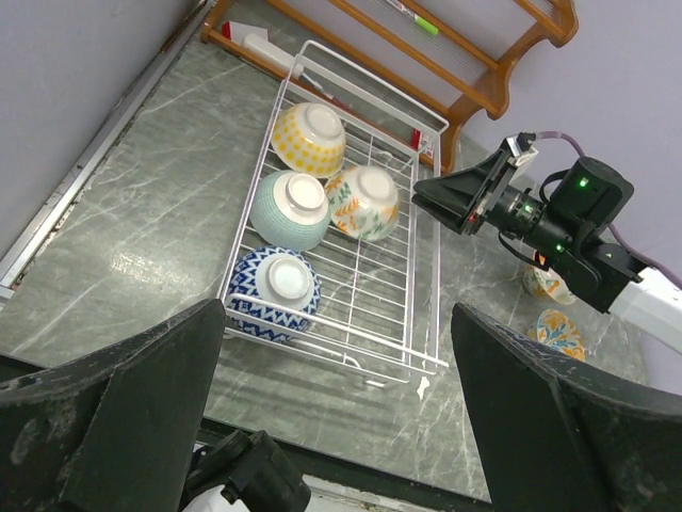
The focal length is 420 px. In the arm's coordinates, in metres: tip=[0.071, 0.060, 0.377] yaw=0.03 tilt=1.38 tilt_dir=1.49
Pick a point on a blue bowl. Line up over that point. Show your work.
Blue bowl: at (290, 208)
Spot straight below the gripper: (171, 415)
Gap right in the image ≈ 0.079 m
Gap up in the image ≈ 0.232 m
Image right, in the arm's axes = (cos(yaw), sin(yaw)) = (cos(0.03), sin(0.03)) = (1.000, 0.030)
Image up, in the arm's axes = (-sin(yaw), cos(yaw)) = (-0.030, 1.000)
Move = gap right * image right + gap up * image up = 0.079 * (1.000, 0.030) + 0.232 * (-0.030, 1.000) = (0.072, 0.234) m
Target = tip + move = (0.071, 0.060) + (0.072, 0.234) = (0.143, 0.294) m
Length of the move = sqrt(0.072^2 + 0.234^2) = 0.245 m
Lined up to begin with (within 0.02 m)? 0.245 >= 0.02, so no
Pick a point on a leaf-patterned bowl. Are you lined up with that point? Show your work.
Leaf-patterned bowl: at (363, 196)
Spot straight below the gripper: (171, 415)
Gap right in the image ≈ 0.186 m
Gap up in the image ≈ 0.288 m
Image right, in the arm's axes = (cos(yaw), sin(yaw)) = (cos(0.03), sin(0.03)) = (1.000, 0.030)
Image up, in the arm's axes = (-sin(yaw), cos(yaw)) = (-0.030, 1.000)
Move = gap right * image right + gap up * image up = 0.186 * (1.000, 0.030) + 0.288 * (-0.030, 1.000) = (0.177, 0.294) m
Target = tip + move = (0.071, 0.060) + (0.177, 0.294) = (0.248, 0.354) m
Length of the move = sqrt(0.177^2 + 0.294^2) = 0.343 m
Lined up (within 0.02 m)? 0.343 >= 0.02, so no
